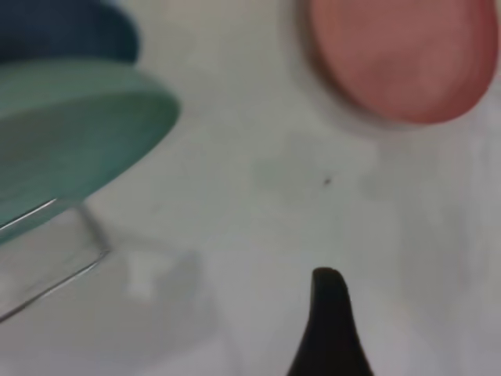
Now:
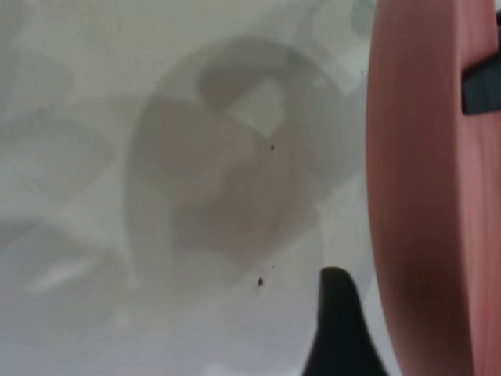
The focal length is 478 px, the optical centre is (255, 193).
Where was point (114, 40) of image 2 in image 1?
[225, 15]
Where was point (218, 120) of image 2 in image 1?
[298, 69]
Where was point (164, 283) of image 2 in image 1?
[264, 183]
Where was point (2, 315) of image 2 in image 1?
[167, 194]
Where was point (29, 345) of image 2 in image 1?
[183, 214]
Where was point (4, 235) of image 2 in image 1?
[165, 146]
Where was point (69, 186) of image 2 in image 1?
[201, 116]
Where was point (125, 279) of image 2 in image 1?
[238, 178]
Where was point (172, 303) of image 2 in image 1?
[269, 196]
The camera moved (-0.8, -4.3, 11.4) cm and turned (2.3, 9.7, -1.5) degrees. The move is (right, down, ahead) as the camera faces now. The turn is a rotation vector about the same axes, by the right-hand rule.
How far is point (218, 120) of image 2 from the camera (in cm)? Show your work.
Same point in image 1: (298, 69)
Lens distortion: small
Without the rotation = (298, 69) rotated by (-2.3, -9.7, 1.5) degrees = (220, 90)
Disparity in y = 90 - 120 = -30 px
Pixels from centre = 90 - 193 = -103 px
Depth = (focal length * move down - pixels from centre * move ahead) / disparity = (478 * (-4.3) - (-103) * 11.4) / (-30) = (-2055.4 - (-1174.2)) / (-30) = -881.2 / (-30) = 29.4 cm
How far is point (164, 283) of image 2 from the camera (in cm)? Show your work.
Same point in image 1: (264, 183)
Lens distortion: small
Without the rotation = (264, 183) rotated by (-2.3, -9.7, 1.5) degrees = (183, 201)
Disparity in y = 201 - 283 = -82 px
Pixels from centre = 201 - 193 = 8 px
Depth = (focal length * move down - pixels from centre * move ahead) / disparity = (478 * (-4.3) - 8 * 11.4) / (-82) = (-2055.4 - 91.2) / (-82) = -2146.6 / (-82) = 26.2 cm
